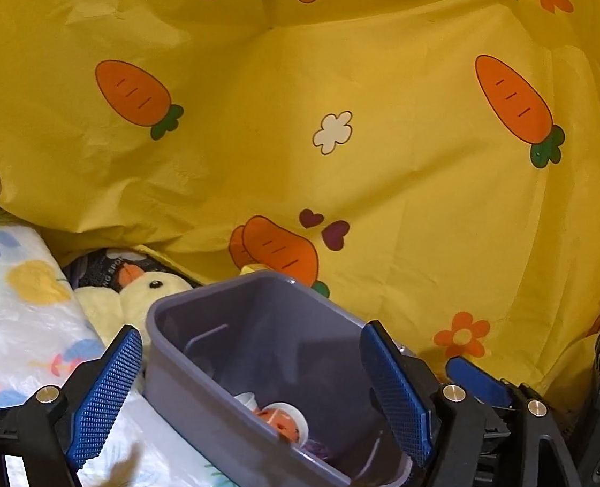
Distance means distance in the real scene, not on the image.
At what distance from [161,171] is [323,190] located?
274 millimetres

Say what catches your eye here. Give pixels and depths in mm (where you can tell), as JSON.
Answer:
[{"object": "pale yellow plush duck", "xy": [143, 294], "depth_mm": 389}, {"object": "draped yellow carrot-print sheet", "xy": [309, 118], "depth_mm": 469}, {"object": "orange-and-white paper cup", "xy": [282, 425]}, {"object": "grey-purple plastic trash bin", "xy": [202, 385], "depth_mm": 191}]

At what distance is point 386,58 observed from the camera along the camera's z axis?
0.403m

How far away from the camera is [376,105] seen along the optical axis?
16.68 inches

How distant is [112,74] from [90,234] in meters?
0.258

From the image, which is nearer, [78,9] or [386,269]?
[78,9]

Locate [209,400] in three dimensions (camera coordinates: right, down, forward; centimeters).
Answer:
(-5.8, 10.7, 19.7)

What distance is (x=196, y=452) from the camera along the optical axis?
0.213m

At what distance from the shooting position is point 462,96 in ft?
1.210

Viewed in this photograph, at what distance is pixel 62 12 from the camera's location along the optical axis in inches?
9.93

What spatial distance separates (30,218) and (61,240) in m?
0.097

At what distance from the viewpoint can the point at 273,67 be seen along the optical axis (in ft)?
1.572

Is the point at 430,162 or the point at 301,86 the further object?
the point at 301,86

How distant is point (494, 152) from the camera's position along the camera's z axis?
369 mm

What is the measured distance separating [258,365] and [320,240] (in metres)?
0.213

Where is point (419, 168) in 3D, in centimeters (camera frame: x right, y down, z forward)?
(16.6, -10.1, 41.7)

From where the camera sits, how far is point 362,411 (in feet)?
1.224
